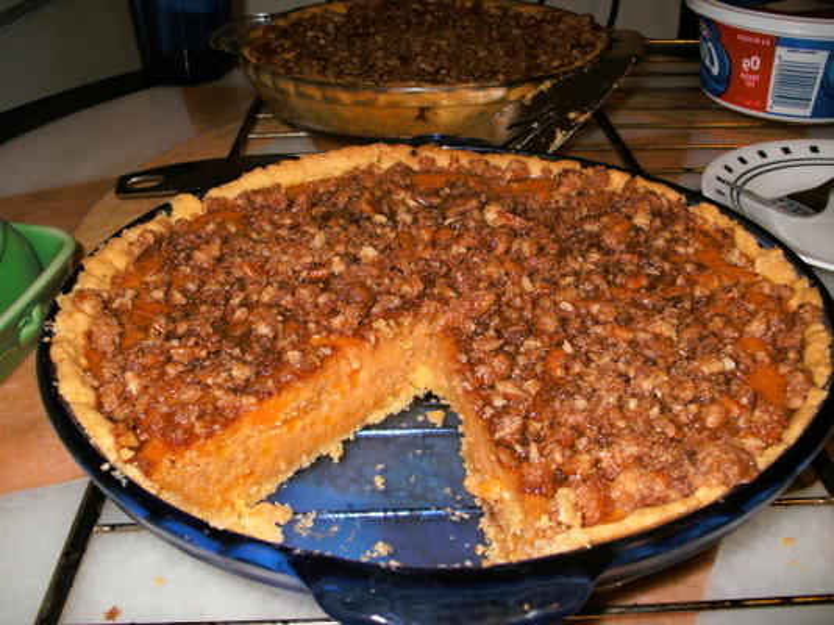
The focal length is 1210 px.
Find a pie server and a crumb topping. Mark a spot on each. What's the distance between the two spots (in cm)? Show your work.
Pie server: pixel (523, 130), depth ≈ 52.5 cm
Crumb topping: pixel (516, 297), depth ≈ 41.3 cm
Gap across the image ≈ 7.5 cm
Depth gap = 52.5 - 41.3 = 11.2 cm
Straight-line distance = √(gap across the image² + depth gap²) = √(7.5² + 11.2²) = 13.5 cm
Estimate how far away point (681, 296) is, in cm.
41.3
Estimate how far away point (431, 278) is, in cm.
42.6
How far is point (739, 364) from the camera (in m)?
0.386
